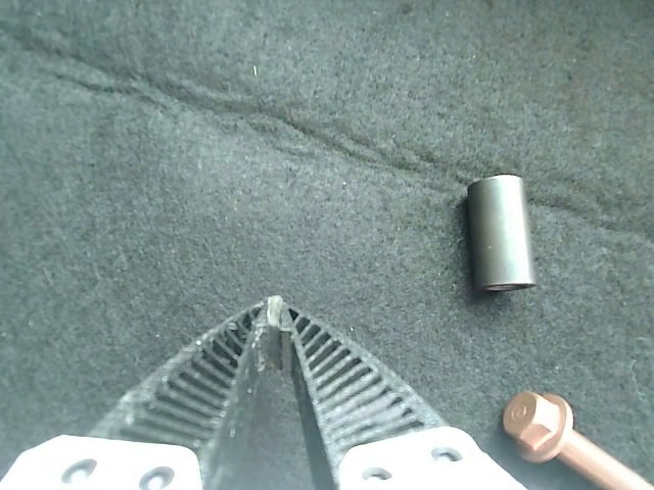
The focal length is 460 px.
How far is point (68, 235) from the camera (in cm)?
12.8
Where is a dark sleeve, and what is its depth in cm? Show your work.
Pixel: (502, 232)
Edge pixels: (491, 176), (505, 290)
Span in the image = √((505 − 491)² + (290 − 176)²) = 115 px
True span ≈ 3.3 cm
Depth = focal length × true span ÷ span in the image = 460 × 3.3 ÷ 115 = 13.2 cm
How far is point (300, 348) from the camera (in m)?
0.104
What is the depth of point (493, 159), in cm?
15.3
